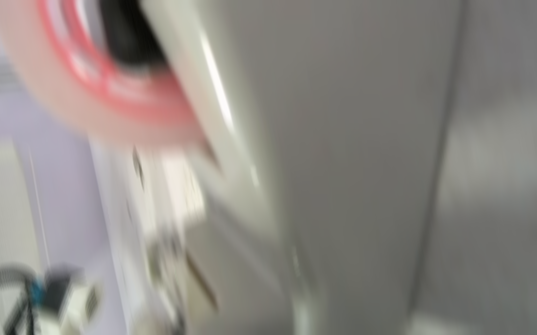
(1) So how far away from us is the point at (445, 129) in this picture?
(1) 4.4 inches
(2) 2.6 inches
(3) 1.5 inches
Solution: 2
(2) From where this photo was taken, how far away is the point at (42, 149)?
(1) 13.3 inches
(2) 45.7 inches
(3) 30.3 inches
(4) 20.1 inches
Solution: 3
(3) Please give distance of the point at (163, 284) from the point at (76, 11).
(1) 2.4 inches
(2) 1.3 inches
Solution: 1
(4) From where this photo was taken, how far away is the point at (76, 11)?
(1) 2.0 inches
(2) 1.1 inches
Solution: 1
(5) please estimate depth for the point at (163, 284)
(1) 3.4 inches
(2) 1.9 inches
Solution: 1
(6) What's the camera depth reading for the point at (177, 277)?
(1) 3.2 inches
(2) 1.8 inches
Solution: 1
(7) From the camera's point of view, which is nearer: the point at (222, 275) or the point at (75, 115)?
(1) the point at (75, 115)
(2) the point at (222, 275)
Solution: 1
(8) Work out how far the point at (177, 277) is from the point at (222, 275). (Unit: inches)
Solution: 0.5 inches.
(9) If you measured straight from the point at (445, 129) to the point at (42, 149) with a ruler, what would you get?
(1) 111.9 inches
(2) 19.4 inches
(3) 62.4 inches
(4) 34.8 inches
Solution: 4
